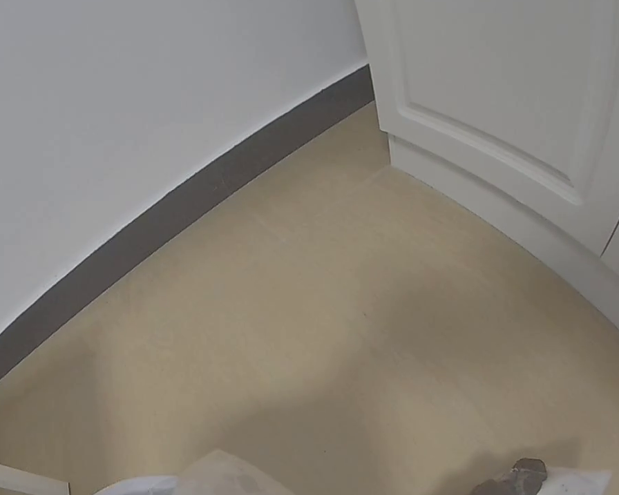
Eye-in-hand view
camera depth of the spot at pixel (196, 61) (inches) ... 23.6
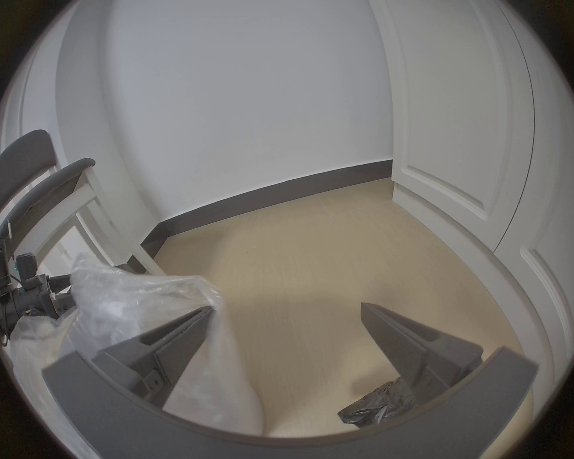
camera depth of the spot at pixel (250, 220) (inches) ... 25.0
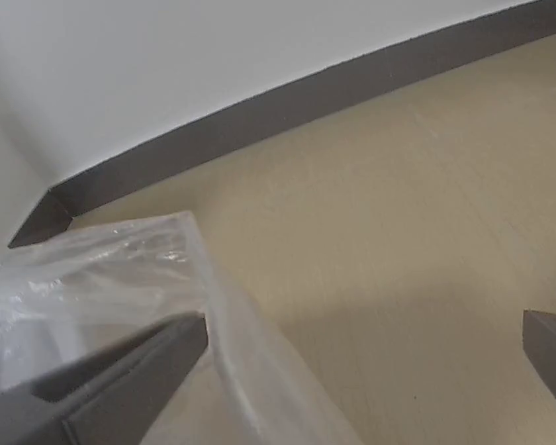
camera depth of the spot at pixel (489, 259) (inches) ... 11.8
